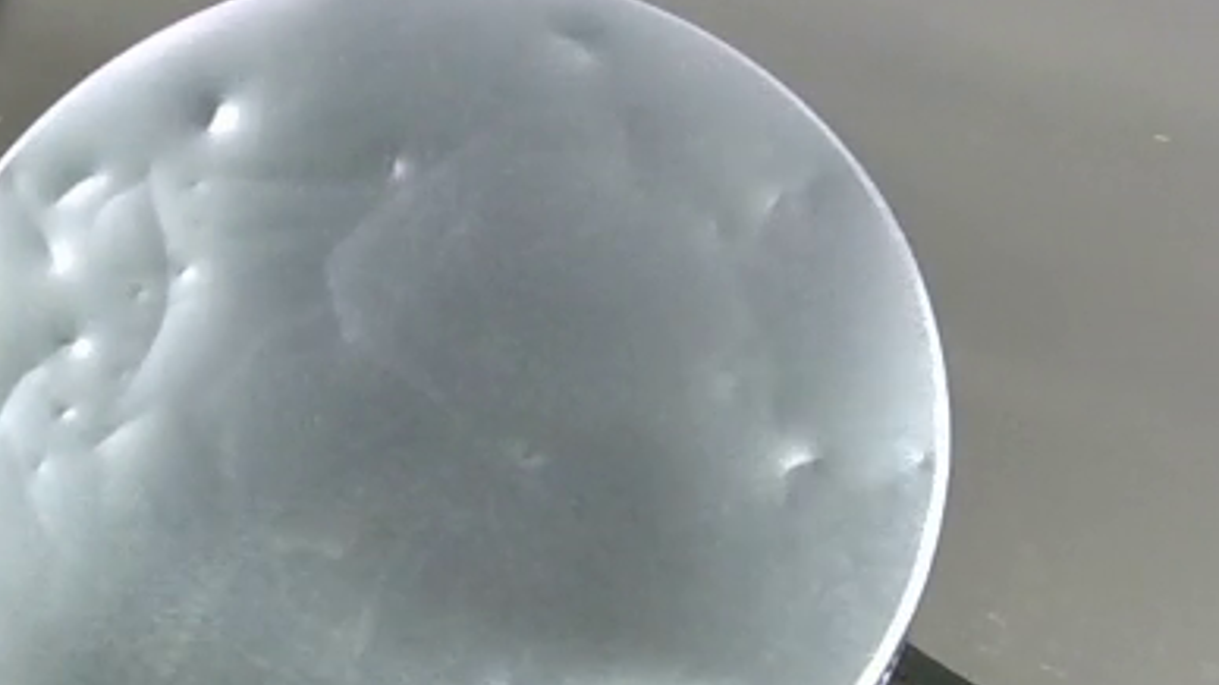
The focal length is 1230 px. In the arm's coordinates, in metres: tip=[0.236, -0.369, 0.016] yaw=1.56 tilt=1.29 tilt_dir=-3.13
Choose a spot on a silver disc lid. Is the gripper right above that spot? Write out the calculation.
Silver disc lid: pixel (419, 403)
Where the gripper would land: (438, 618)
Error right in the picture ≈ 0.004 m
Error up in the picture ≈ -0.002 m
Picture right, in the arm's axes = (cos(yaw), sin(yaw)) = (cos(1.56), sin(1.56)) = (0.011, 1.000)
Picture up, in the arm's axes = (-sin(yaw), cos(yaw)) = (-1.000, 0.011)
Move = error right · picture right + error up · picture up = 0.004 · (0.011, 1.000) + (-0.002) · (-1.000, 0.011) = (0.002, 0.004) m
New position = tip + move = (0.236, -0.369) + (0.002, 0.004) = (0.238, -0.365) m
Distance to move = √(0.002² + 0.004²) = 0.004 m
Lined up (within 0.02 m)? 0.004 < 0.02, so yes
